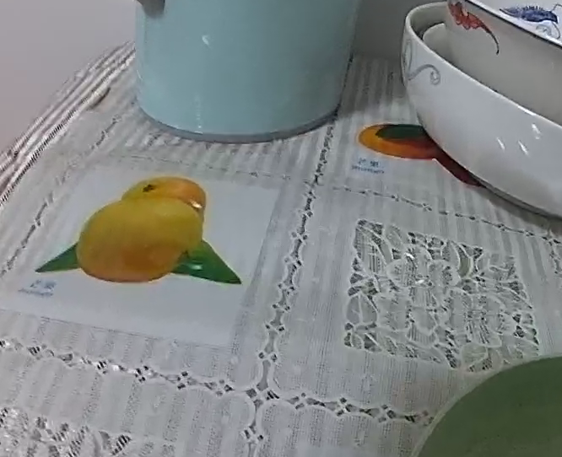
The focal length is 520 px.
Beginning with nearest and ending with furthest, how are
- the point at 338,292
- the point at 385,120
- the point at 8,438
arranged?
the point at 8,438 < the point at 338,292 < the point at 385,120

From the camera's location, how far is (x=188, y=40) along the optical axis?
0.822 feet

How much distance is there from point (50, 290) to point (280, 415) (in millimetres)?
107

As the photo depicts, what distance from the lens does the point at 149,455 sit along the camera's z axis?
14.7 centimetres

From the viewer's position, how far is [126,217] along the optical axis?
0.743 ft

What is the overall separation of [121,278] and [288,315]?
0.069 metres

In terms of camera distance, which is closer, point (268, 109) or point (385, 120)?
point (268, 109)

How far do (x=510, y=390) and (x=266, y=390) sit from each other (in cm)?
8.1

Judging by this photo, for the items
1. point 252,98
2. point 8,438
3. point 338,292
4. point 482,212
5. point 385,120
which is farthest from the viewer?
point 385,120

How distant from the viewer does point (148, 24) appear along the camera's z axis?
0.255 metres

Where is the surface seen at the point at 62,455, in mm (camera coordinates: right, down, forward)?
(-74, 66, 145)

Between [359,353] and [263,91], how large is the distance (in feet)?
0.499

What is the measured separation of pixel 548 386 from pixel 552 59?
5.72 inches

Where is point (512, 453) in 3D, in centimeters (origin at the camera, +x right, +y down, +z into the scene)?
(6.0, 5.8, 11.7)

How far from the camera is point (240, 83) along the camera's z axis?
0.863 feet

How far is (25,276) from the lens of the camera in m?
0.200

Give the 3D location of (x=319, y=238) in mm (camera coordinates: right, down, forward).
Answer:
(16, 4, 223)

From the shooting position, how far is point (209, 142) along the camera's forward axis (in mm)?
276

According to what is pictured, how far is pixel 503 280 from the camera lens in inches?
8.32

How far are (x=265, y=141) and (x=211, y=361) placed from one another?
14.3cm

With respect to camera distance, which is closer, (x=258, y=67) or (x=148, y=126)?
(x=258, y=67)

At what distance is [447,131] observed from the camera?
23.6cm
